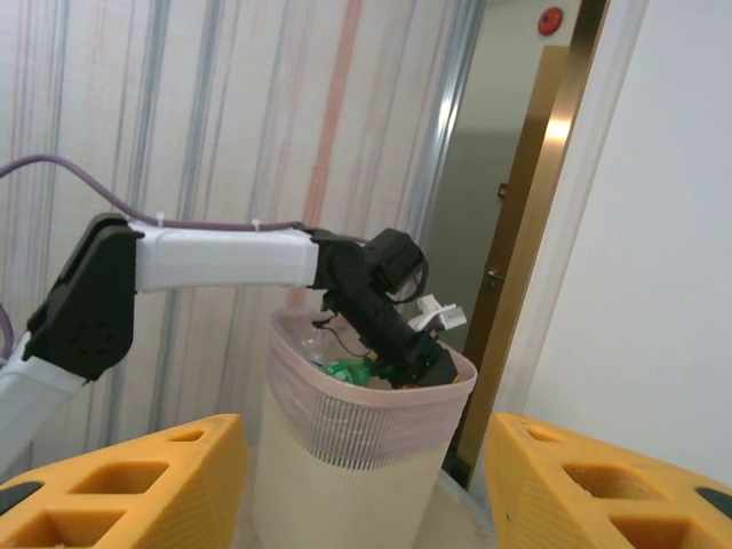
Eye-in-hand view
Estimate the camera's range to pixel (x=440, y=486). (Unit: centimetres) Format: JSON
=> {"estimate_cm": 83.1}
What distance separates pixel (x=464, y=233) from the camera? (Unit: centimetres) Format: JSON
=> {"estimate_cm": 266.0}
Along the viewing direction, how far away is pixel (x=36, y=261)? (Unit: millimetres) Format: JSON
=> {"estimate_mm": 639}
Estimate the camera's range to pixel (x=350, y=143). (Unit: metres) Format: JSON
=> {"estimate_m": 0.847}
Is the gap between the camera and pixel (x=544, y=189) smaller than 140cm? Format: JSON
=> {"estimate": true}
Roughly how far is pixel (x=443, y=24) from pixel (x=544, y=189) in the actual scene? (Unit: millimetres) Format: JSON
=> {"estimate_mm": 383}
